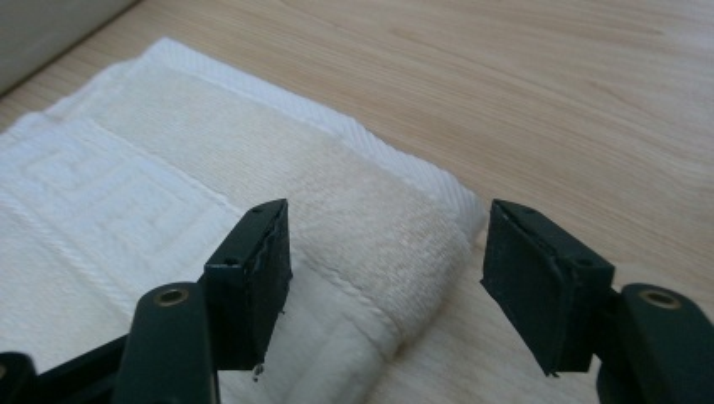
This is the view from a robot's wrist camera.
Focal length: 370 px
Give the depth of the spot at [85, 212] relative to the camera. Tell me briefly. I'd estimate 4.8 inches.
Give the depth of the spot at [401, 320] relative to the camera. Tell me briefly. I'd estimate 4.1 inches.
Give the depth of the spot at [575, 64] relative to the camera. Tell me briefly. I'd estimate 7.7 inches.
Give the depth of the spot at [511, 175] relative to the camera. Tell me briefly. I'd estimate 6.4 inches.
Give the depth of the spot at [585, 350] relative to the camera. Tell me briefly. I'd estimate 2.8 inches.
